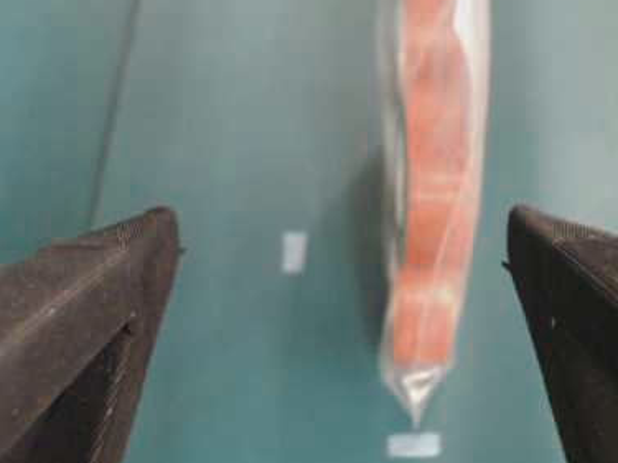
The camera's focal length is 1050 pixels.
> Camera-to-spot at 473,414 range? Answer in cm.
About 37.2 cm from the camera.
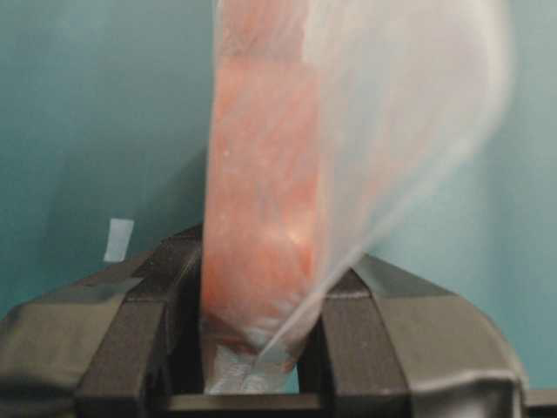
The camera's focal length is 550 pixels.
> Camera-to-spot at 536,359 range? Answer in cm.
About 18.6 cm from the camera.
